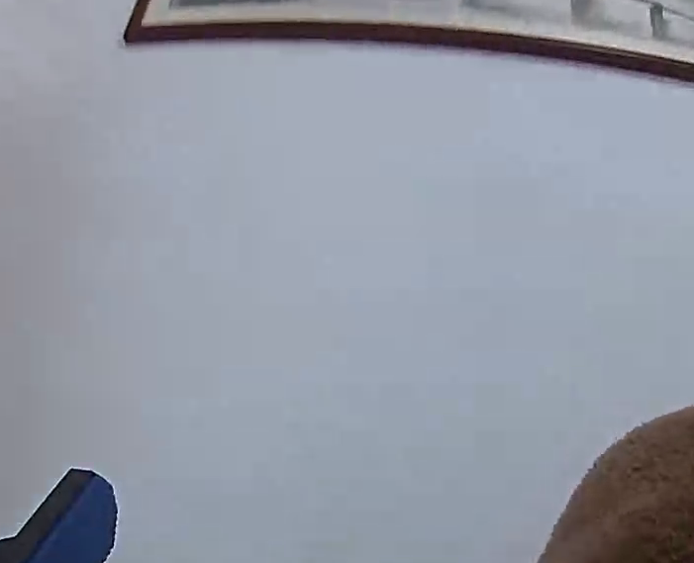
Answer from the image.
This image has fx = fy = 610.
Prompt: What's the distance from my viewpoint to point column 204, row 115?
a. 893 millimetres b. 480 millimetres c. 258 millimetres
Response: a.

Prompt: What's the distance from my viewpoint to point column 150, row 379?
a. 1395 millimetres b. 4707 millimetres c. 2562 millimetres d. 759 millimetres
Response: d.

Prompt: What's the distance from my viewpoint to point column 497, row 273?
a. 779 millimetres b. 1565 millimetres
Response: a.

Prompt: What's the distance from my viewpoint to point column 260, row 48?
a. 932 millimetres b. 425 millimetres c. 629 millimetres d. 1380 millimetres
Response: a.

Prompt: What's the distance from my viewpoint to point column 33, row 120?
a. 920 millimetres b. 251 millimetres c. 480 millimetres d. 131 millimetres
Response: a.

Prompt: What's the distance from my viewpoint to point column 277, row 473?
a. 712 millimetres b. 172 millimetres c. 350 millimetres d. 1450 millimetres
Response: a.

